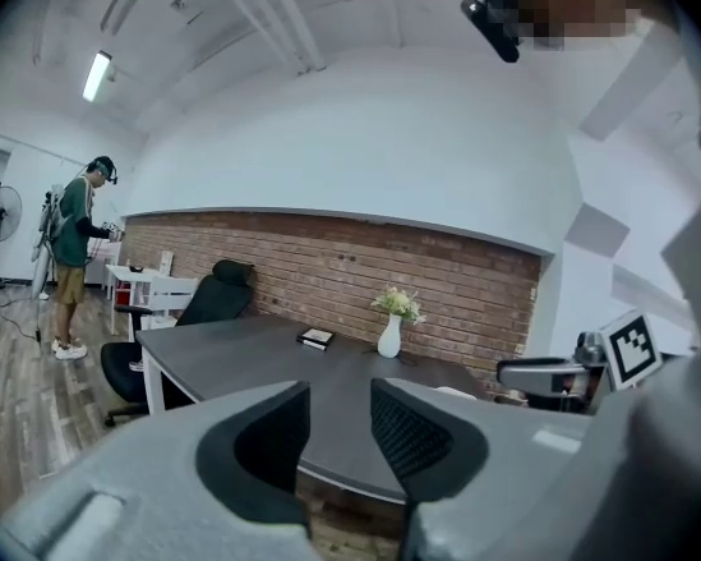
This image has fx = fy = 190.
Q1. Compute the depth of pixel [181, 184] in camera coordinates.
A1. The depth is 57.6 in.

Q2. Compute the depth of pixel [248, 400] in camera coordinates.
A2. The depth is 2.9 in.

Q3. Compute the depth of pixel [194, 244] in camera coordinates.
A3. The depth is 58.6 in.

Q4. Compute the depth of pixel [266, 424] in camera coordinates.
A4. The depth is 2.6 in.

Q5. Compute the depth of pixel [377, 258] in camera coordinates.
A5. The depth is 42.3 in.

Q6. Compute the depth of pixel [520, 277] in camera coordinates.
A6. The depth is 34.3 in.

